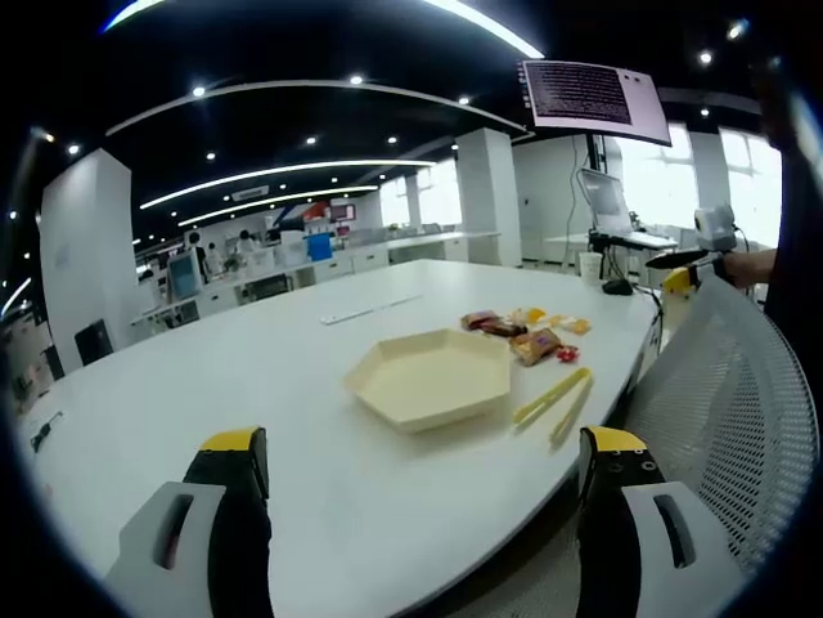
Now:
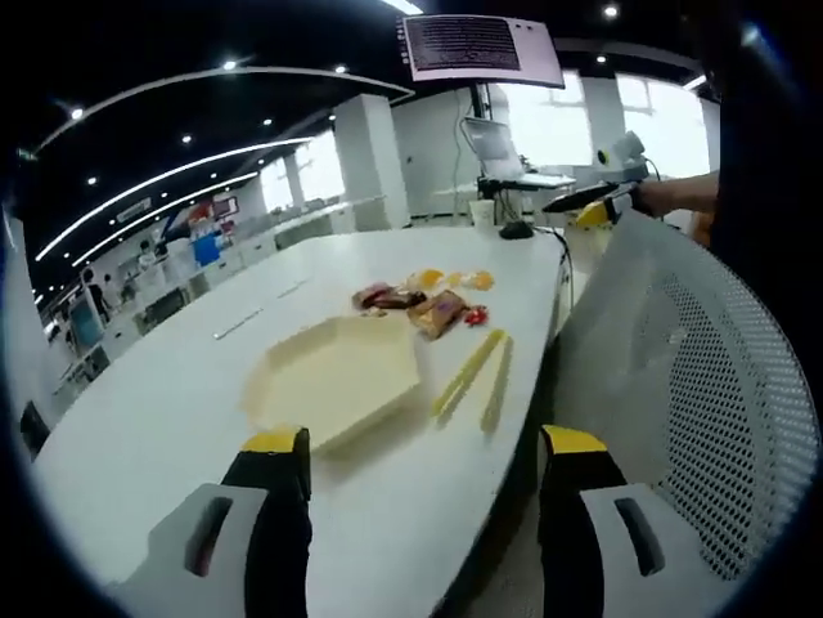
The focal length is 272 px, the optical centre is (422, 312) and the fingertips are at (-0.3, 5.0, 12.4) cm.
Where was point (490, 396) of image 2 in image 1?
[563, 418]
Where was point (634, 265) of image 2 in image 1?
[706, 327]
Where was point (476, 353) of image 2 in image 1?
[561, 383]
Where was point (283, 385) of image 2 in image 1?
[391, 373]
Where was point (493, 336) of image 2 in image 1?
[578, 373]
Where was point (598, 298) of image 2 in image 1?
[674, 355]
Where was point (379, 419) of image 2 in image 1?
[468, 415]
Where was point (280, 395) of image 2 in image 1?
[387, 381]
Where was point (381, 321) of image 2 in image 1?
[485, 340]
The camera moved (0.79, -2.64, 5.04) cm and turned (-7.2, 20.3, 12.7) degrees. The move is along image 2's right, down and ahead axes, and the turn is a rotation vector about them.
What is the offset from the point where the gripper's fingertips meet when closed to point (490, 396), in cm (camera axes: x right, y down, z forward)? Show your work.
In image 1: (563, 418)
Lens distortion: too large to triangulate
Estimated depth ~ 24.5 cm
Right of the camera ~ 6.4 cm
Down from the camera ~ 7.9 cm
From the fingertips = (right, down, depth) - fingertips = (6.4, 7.9, 24.5) - (-0.3, 5.0, 12.4) = (6.7, 2.9, 12.1) cm
Between the fingers? no
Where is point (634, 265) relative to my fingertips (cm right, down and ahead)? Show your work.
In image 1: (706, 327)
Lens distortion: too large to triangulate
Estimated depth ~ 20.5 cm
Right of the camera ~ 20.9 cm
Down from the camera ~ -4.6 cm
From the fingertips = (right, down, depth) - fingertips = (20.9, -4.6, 20.5) - (-0.3, 5.0, 12.4) = (21.2, -9.6, 8.1) cm
Between the fingers? no
